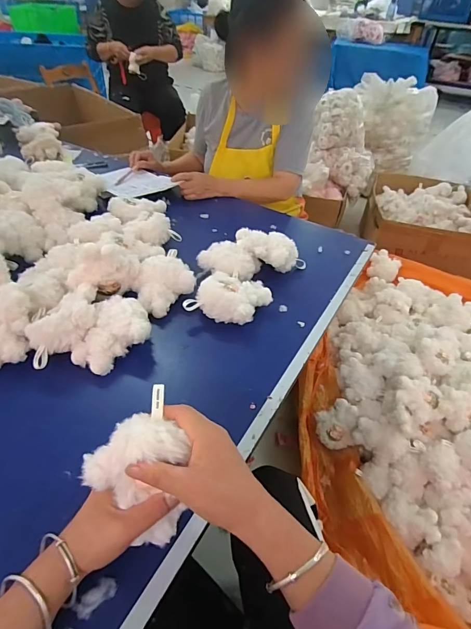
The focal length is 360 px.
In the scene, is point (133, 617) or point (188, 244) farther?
point (188, 244)

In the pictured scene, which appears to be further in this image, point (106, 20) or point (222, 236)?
point (106, 20)

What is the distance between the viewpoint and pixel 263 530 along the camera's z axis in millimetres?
315

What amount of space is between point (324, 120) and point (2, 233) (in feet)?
4.654

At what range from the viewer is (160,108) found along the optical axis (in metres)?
2.252

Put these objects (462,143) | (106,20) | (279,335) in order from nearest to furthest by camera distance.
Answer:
(279,335)
(462,143)
(106,20)

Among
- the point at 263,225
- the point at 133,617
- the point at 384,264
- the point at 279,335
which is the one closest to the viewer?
the point at 133,617

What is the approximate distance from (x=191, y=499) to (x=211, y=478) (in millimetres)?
24

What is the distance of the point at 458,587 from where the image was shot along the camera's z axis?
0.786m

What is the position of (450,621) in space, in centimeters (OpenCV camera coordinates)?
(41.2, 58.9, 68.8)

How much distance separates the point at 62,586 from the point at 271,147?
3.421 feet

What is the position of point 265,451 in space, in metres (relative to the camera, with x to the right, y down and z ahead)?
(0.088, 0.398, 1.040)

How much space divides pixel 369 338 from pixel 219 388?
69.7 cm

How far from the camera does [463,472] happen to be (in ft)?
2.709

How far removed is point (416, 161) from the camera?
1.911 m

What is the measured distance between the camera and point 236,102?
1.018 meters

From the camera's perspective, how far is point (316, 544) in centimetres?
32.3

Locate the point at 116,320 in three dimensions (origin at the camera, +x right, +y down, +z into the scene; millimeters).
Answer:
(-185, 9, 557)

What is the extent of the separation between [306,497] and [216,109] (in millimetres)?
1038

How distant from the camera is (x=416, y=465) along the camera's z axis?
854 mm

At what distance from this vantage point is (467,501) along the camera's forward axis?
2.645 ft

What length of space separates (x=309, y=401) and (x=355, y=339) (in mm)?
253

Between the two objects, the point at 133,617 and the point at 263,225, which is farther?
the point at 263,225
